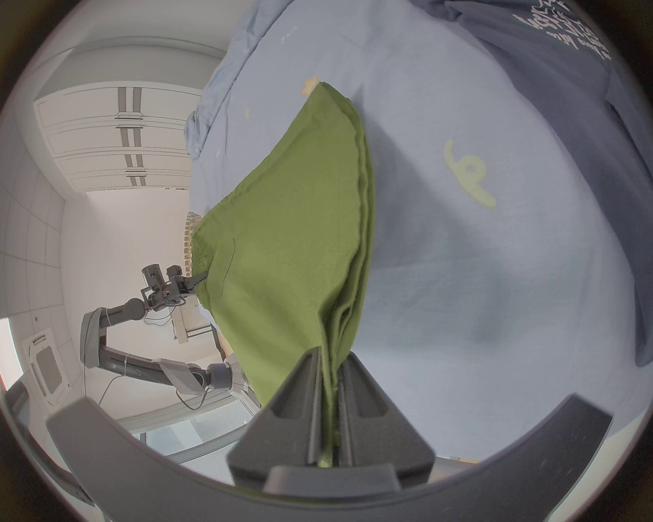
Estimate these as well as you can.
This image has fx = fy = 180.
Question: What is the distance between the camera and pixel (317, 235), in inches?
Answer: About 6.5 inches

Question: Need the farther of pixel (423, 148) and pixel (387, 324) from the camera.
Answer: Pixel (387, 324)

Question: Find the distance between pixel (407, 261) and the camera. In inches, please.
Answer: About 4.7 inches

